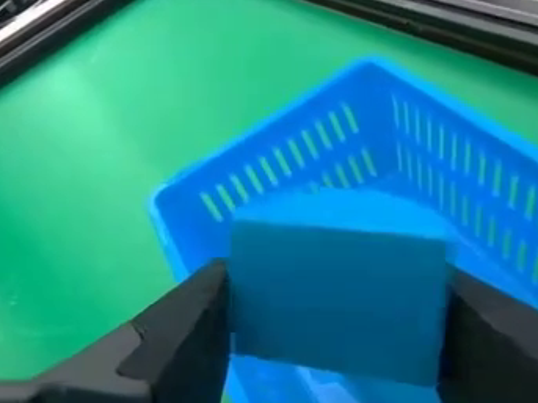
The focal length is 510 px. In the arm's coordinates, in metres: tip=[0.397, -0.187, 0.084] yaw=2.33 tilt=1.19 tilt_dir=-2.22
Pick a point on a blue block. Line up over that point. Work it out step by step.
Blue block: at (341, 300)
Where the gripper would land: (321, 277)
Offset right in the image: about 0.007 m
Offset up in the image: about -0.016 m
Image right, in the arm's axes = (cos(yaw), sin(yaw)) = (cos(2.33), sin(2.33)) = (-0.688, 0.725)
Image up, in the arm's axes = (-sin(yaw), cos(yaw)) = (-0.725, -0.688)
Move = offset right * image right + offset up * image up = 0.007 * (-0.688, 0.725) + (-0.016) * (-0.725, -0.688) = (0.007, 0.016) m
Goal = tip + move = (0.397, -0.187) + (0.007, 0.016) = (0.404, -0.171) m
Distance to move = sqrt(0.007^2 + 0.016^2) = 0.017 m
Lined up already (within 0.02 m)? 0.017 < 0.02, so yes
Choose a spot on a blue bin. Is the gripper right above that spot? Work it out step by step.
Blue bin: at (537, 221)
Where the gripper would land: (321, 277)
Offset right in the image: about 0.058 m
Offset up in the image: about 0.042 m
Image right, in the arm's axes = (cos(yaw), sin(yaw)) = (cos(2.33), sin(2.33)) = (-0.688, 0.725)
Image up, in the arm's axes = (-sin(yaw), cos(yaw)) = (-0.725, -0.688)
Move = offset right * image right + offset up * image up = 0.058 * (-0.688, 0.725) + 0.042 * (-0.725, -0.688) = (-0.070, 0.013) m
Goal = tip + move = (0.397, -0.187) + (-0.070, 0.013) = (0.327, -0.174) m
Distance to move = sqrt((-0.070)^2 + 0.013^2) = 0.071 m
Lined up (within 0.02 m)? 0.071 >= 0.02, so no
